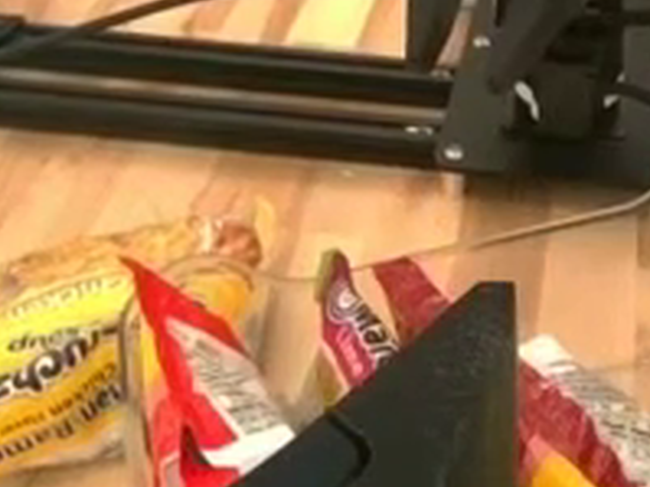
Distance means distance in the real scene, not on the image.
dist pixel 1,116 to pixel 403,364 ... 56.0 centimeters.
spatial distance pixel 452,129 to pixel 220,236 ... 14.8 centimeters.
pixel 403,364 vs pixel 452,129 farther ... Pixel 452,129.
distance from pixel 272,321 to pixel 99,201 ... 12.6 centimeters.
nearest to cam (pixel 230,387|pixel 272,321) ... Pixel 230,387.
pixel 99,201 camera range ... 55.8 centimeters.
distance camera to pixel 1,116 ... 61.0 centimeters.
